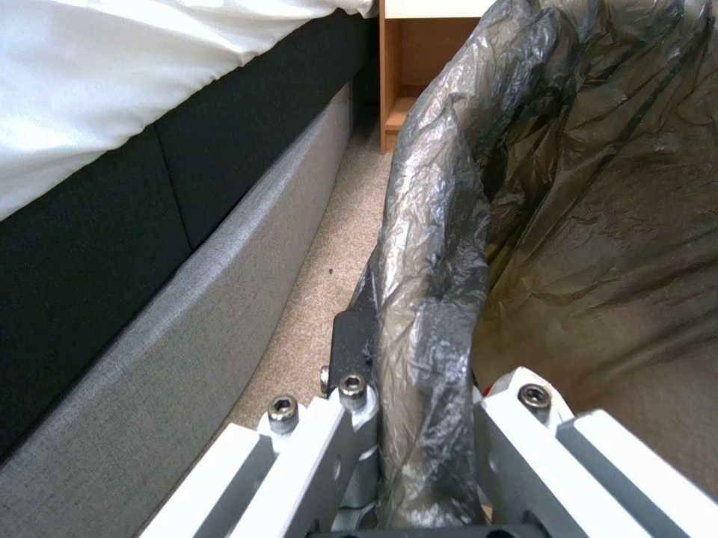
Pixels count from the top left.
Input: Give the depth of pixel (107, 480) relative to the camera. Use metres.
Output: Maybe 0.377 metres.
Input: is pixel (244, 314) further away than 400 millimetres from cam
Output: yes
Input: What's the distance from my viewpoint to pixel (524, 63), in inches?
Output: Maybe 4.8 inches.
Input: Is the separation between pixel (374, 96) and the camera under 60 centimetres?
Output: no
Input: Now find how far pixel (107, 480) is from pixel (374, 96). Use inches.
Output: Roughly 42.9 inches in a straight line.
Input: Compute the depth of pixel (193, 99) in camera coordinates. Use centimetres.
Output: Approximately 42.4 centimetres.
